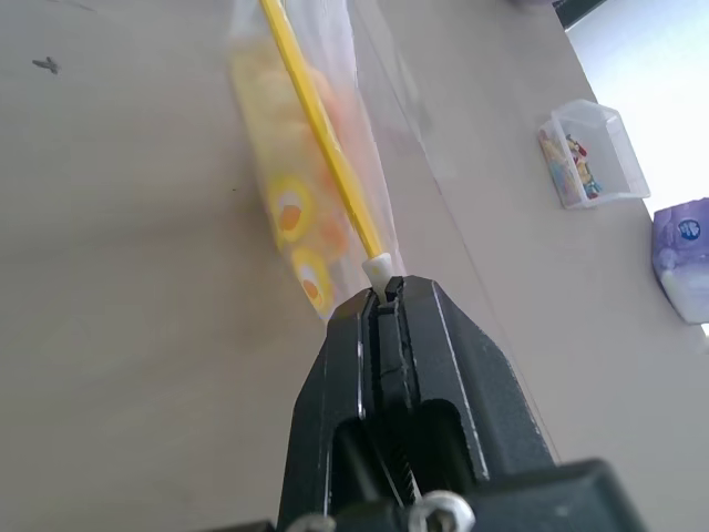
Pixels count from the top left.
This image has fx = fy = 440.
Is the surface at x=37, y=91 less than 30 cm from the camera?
Yes.

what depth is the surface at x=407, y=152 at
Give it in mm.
316 mm.

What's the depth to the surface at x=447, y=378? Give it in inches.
I'd say 2.4 in.

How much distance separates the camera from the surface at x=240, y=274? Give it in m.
It's about 0.194 m away.

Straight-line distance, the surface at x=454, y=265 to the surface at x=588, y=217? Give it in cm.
Straight line: 26.6 cm.

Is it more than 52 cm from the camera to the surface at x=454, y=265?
No.

